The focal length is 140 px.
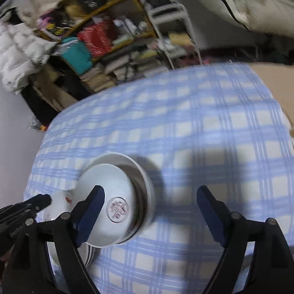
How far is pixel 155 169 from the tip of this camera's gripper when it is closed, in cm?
10.1

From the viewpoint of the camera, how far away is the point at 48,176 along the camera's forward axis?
0.360m

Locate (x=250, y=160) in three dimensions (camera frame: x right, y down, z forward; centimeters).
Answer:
(15.1, 1.9, 16.2)

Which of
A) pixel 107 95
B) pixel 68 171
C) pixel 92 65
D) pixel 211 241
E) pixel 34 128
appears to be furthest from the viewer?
pixel 34 128

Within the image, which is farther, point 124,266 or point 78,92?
point 78,92

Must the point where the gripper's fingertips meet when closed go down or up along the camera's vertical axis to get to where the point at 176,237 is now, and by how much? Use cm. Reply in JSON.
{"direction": "down", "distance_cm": 8.8}

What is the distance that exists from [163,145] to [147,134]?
4.4 cm

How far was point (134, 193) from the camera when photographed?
0.155 metres

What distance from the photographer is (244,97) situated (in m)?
0.209

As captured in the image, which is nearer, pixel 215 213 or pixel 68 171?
pixel 215 213

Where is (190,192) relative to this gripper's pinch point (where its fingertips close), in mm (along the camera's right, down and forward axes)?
(57, 25, 58)

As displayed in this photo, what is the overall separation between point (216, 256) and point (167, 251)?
71mm

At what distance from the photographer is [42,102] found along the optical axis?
90.0cm

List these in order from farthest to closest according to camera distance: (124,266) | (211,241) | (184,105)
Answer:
(184,105)
(124,266)
(211,241)

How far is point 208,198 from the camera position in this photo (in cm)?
8.7

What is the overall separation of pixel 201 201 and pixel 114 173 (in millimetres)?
124

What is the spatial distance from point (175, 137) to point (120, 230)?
0.571 ft

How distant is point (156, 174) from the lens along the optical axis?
223mm

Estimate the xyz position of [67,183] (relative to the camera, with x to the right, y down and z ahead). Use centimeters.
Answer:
(-20.1, 9.1, 30.3)

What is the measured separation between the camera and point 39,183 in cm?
36.9

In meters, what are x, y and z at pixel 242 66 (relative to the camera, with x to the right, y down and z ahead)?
(0.252, -0.218, 0.262)

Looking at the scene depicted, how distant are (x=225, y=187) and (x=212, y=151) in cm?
5.9

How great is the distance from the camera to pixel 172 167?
0.218 metres

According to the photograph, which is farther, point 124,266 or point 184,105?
point 184,105

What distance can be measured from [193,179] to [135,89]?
11.34 inches

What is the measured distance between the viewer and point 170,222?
179 mm

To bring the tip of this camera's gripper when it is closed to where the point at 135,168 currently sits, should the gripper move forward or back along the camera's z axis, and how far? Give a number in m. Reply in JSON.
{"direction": "forward", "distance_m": 0.056}
